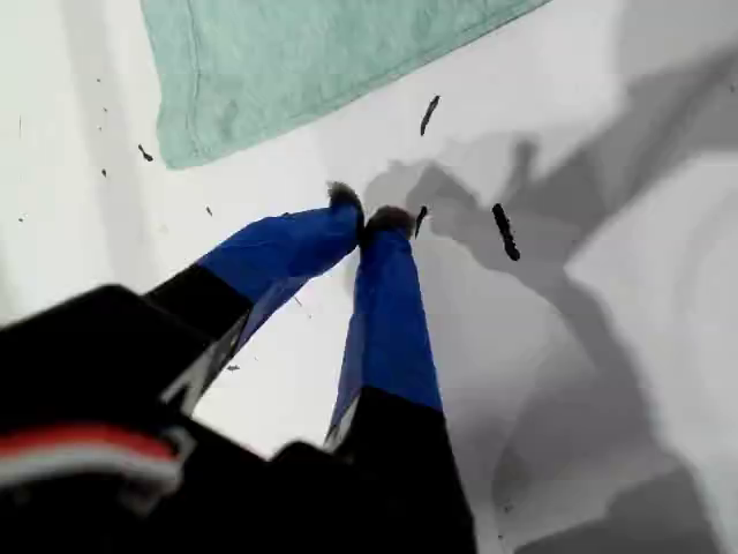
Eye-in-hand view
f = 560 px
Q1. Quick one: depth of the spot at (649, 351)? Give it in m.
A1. 0.137

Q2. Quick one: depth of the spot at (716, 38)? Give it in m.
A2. 0.111

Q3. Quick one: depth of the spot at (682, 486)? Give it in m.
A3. 0.142

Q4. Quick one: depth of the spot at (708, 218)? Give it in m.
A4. 0.121

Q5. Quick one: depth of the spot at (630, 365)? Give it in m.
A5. 0.142

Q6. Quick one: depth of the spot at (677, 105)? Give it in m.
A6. 0.119

